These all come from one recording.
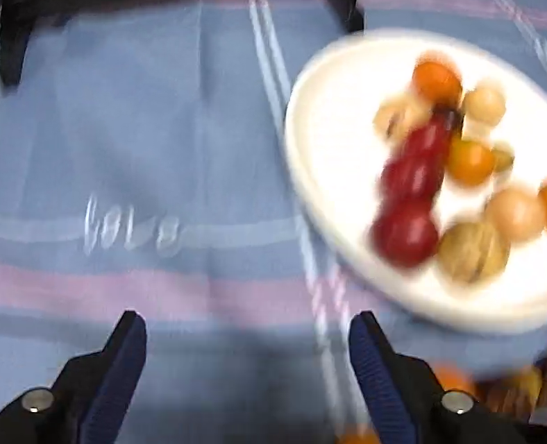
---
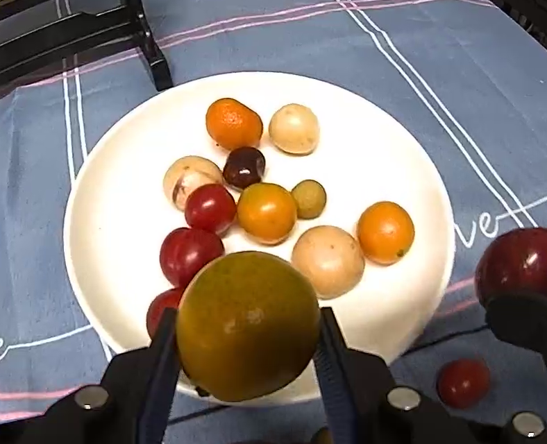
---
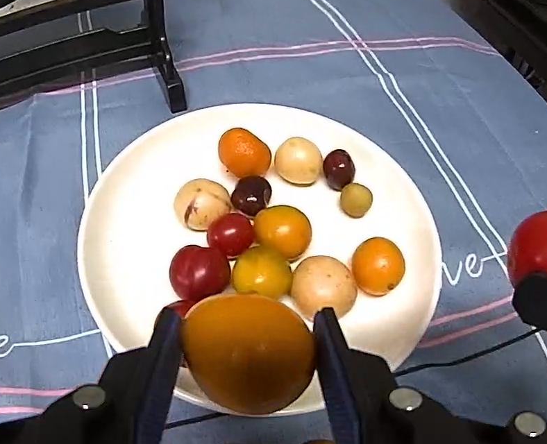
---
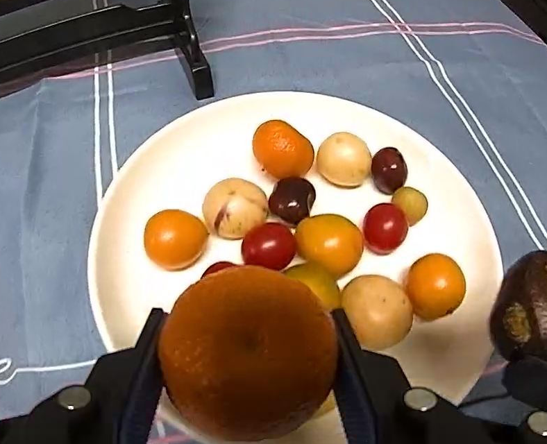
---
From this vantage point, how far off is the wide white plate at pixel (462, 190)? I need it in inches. Approximately 11.0 inches
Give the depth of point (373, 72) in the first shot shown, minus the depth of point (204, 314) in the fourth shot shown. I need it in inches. 8.9 inches
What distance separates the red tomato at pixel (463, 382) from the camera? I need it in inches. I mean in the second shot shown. Approximately 8.5 inches
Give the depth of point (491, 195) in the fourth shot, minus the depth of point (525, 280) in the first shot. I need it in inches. 2.4 inches
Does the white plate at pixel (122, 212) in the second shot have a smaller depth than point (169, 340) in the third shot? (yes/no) No
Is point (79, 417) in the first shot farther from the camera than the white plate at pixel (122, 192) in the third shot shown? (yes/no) No
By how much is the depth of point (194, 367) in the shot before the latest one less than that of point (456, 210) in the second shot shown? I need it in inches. 7.6 inches
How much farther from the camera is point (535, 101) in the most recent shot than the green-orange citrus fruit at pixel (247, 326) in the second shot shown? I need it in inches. 10.5 inches
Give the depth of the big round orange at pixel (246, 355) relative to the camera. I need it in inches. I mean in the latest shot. Approximately 3.5 inches
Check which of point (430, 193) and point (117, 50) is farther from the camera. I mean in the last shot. Point (117, 50)
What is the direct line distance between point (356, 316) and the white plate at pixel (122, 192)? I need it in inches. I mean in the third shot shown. Approximately 7.6 inches
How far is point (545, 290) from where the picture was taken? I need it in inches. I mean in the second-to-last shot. Approximately 4.1 inches
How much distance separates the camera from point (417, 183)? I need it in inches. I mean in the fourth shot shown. Approximately 11.7 inches
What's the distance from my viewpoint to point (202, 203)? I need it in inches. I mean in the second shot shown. Approximately 10.1 inches
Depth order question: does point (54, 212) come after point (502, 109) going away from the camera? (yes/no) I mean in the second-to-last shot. No
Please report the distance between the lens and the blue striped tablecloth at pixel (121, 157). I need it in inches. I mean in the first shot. Approximately 11.1 inches
